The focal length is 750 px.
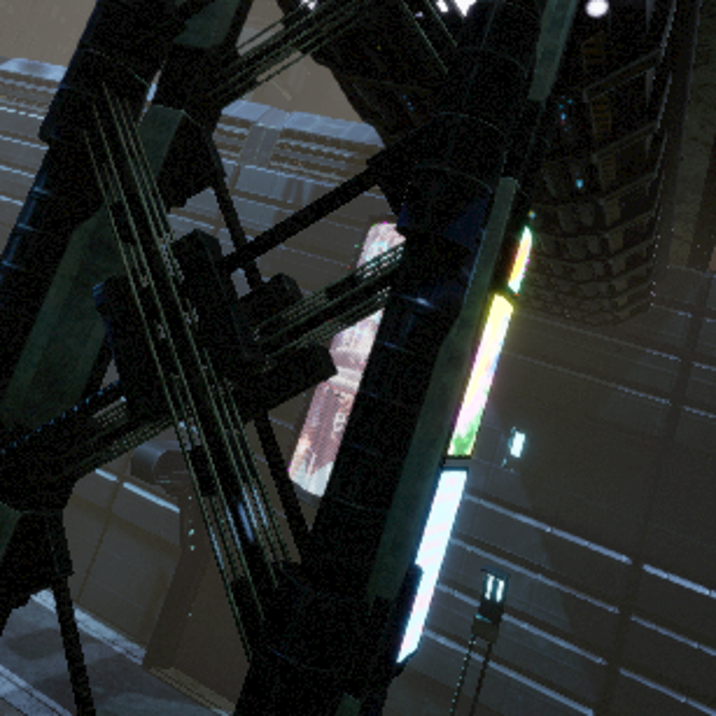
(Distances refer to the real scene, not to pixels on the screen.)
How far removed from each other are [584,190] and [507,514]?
10.0 meters

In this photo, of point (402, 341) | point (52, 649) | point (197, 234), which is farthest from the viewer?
point (52, 649)

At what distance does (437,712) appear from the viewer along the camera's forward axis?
16915 millimetres

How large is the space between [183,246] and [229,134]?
18203mm

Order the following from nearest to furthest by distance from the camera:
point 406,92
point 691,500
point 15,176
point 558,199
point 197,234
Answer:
point 197,234 → point 406,92 → point 558,199 → point 691,500 → point 15,176

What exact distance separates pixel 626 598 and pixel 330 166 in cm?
1203

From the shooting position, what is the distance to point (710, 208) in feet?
40.7

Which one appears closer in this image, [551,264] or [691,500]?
[551,264]

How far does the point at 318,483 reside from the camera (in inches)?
715

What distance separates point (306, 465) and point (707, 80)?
12.6 meters

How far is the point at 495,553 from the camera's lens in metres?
16.8

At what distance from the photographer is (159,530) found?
19383 mm

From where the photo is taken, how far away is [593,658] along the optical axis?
15.8m

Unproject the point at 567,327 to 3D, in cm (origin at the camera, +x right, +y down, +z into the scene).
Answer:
(462, -80, 1660)

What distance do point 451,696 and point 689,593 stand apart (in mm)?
5187

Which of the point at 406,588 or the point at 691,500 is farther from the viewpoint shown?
the point at 691,500

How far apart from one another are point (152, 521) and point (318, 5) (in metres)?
16.2

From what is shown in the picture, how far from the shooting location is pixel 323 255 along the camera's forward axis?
62.5 feet

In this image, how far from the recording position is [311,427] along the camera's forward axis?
61.7 feet

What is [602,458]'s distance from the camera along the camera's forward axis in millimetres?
16285

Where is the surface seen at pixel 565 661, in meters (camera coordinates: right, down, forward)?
(4.03, 5.62, 15.98)

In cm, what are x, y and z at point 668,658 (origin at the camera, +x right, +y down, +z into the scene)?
(579, 536, 1537)
